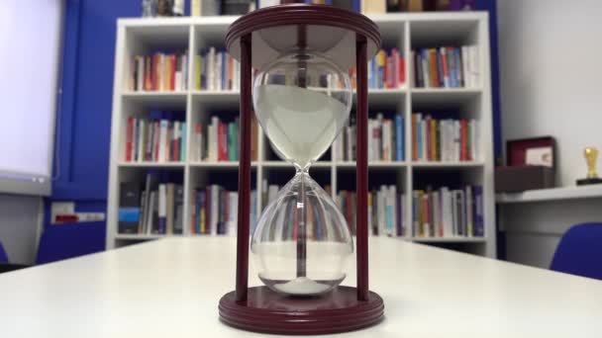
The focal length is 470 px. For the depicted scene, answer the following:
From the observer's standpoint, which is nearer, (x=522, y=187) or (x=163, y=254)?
(x=163, y=254)

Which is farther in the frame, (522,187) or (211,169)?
(211,169)

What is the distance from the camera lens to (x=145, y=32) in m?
2.83

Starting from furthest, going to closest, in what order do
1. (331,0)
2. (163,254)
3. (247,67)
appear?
(331,0) → (163,254) → (247,67)

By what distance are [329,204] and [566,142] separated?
2.18 meters

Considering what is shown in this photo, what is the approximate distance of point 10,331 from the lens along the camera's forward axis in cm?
40

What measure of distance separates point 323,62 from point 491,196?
7.48ft

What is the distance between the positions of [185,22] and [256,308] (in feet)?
8.36

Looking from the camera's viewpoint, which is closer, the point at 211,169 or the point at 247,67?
the point at 247,67

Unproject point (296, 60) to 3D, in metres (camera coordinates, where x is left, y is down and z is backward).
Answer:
(0.00, -0.12, -0.51)

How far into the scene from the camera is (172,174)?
3.07 meters

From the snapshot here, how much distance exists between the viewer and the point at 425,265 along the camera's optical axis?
3.03 feet

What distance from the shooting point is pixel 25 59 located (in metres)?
2.75

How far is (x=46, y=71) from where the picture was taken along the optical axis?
297 centimetres

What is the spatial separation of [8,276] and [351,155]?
204cm

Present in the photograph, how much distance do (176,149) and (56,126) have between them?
0.95 meters

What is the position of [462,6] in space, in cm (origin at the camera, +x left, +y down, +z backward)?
(-97, -98, -284)

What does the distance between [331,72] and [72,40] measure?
10.3 ft

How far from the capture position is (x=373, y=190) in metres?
2.74

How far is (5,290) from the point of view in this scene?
0.61 meters

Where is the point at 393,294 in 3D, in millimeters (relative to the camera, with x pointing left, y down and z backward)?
(-118, 159, -602)

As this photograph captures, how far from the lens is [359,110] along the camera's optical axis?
0.48 m

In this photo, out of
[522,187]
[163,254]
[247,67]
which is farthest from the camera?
[522,187]
